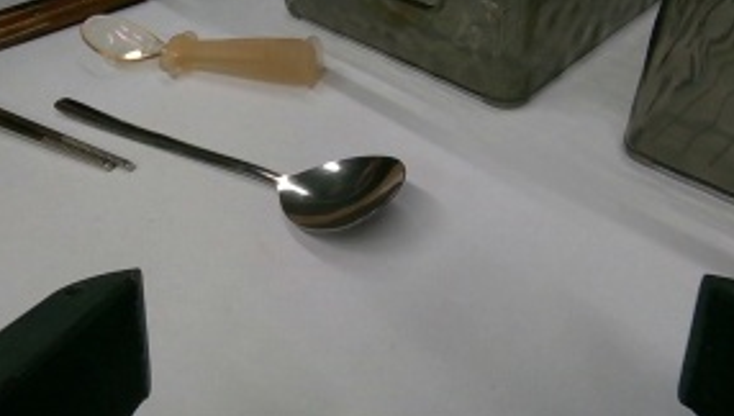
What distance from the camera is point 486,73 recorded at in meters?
0.221

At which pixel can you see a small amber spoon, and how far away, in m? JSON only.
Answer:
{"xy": [237, 57], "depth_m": 0.256}

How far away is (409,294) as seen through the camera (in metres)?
0.166

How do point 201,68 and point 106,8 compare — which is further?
point 106,8

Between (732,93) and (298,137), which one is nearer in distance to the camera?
(732,93)

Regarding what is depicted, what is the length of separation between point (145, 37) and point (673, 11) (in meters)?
0.238

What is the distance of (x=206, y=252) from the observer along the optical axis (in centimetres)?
18.5

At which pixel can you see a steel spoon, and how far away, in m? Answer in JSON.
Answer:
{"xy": [340, 191], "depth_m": 0.183}

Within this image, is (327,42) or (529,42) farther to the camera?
(327,42)

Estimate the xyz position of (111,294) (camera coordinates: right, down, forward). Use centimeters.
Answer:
(-3.6, 1.2, 7.6)

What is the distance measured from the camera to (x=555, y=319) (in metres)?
0.155

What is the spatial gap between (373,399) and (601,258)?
0.082 m

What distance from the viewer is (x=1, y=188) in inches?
8.82

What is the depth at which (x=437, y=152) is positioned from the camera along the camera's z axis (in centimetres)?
21.0

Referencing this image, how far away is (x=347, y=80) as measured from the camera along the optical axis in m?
0.250

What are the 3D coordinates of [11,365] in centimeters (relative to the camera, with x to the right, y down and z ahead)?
(-3.9, 1.7, 5.9)

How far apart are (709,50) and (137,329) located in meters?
0.167

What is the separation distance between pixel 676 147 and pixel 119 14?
298 mm

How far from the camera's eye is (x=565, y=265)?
0.551 ft
